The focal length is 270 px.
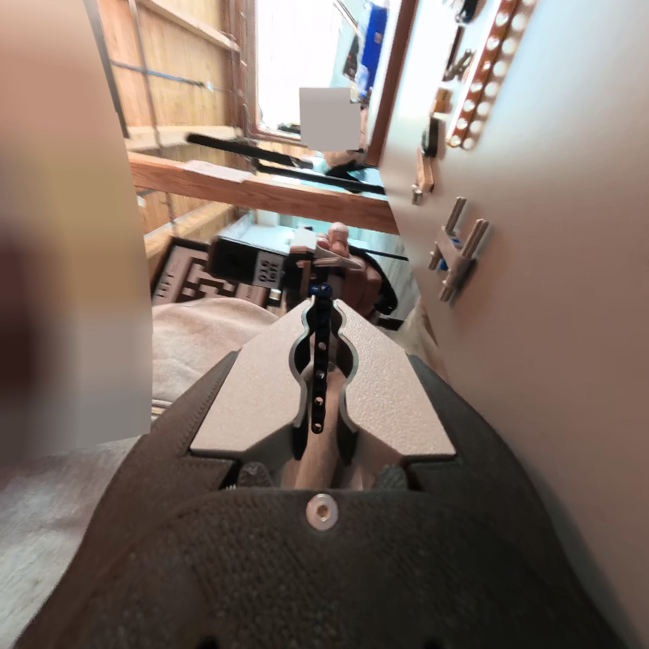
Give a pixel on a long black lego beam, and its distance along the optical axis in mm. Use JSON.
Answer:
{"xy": [320, 365], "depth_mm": 154}

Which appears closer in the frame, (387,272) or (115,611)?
(115,611)

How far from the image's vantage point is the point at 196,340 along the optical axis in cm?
31.4

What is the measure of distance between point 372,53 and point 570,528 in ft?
6.972

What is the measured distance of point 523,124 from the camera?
0.333 ft

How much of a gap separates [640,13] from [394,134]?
1.588ft

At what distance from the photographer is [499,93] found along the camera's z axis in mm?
124

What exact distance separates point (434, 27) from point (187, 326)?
1.426 ft

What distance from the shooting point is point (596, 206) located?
0.066 m

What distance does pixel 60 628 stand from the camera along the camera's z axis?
4.0 centimetres

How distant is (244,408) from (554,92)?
138 mm

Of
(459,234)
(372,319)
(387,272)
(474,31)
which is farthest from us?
(387,272)

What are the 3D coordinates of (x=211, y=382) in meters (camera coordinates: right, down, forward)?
(-0.034, 0.018, 0.082)

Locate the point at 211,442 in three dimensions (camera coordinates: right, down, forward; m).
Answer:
(-0.027, 0.029, 0.066)

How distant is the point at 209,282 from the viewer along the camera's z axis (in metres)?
0.732

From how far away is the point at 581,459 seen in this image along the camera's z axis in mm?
58

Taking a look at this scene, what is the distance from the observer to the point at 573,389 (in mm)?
63

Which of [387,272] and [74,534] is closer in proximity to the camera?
[74,534]
